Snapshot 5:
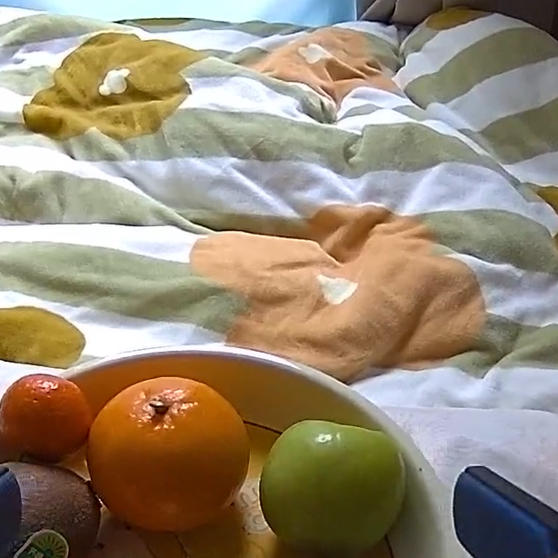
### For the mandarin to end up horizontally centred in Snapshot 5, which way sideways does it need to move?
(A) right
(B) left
(A) right

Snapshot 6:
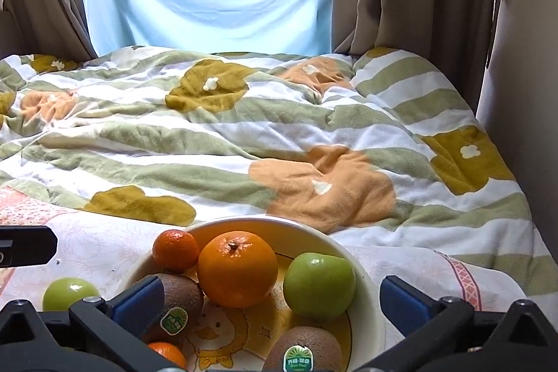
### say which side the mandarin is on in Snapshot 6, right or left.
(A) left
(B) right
(A) left

